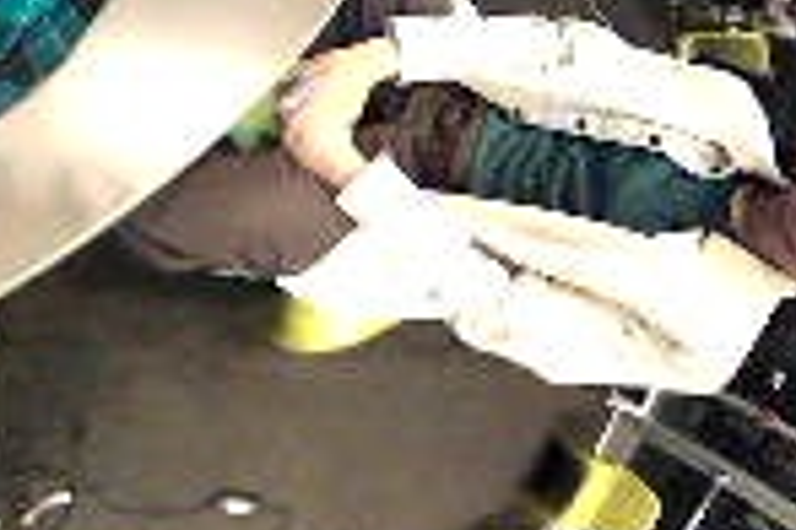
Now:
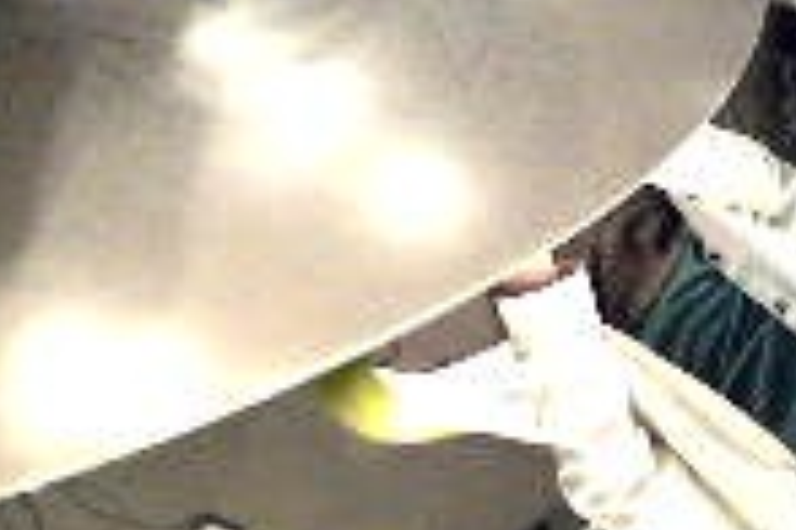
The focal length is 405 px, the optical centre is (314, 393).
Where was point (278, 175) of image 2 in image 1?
[104, 144]
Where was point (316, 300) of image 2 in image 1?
[128, 176]
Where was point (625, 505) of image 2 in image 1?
[494, 322]
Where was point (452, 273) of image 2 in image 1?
[175, 154]
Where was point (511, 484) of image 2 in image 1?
[501, 402]
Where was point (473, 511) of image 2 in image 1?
[473, 437]
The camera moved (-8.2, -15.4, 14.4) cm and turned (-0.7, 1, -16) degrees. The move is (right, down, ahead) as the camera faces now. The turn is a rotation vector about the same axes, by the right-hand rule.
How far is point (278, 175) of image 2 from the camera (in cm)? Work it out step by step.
In image 1: (104, 144)
Lens distortion: too large to triangulate
Depth by eye ≈ 6.8 cm
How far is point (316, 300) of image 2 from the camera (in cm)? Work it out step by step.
In image 1: (128, 176)
Lens distortion: too large to triangulate
Depth by eye ≈ 8.5 cm
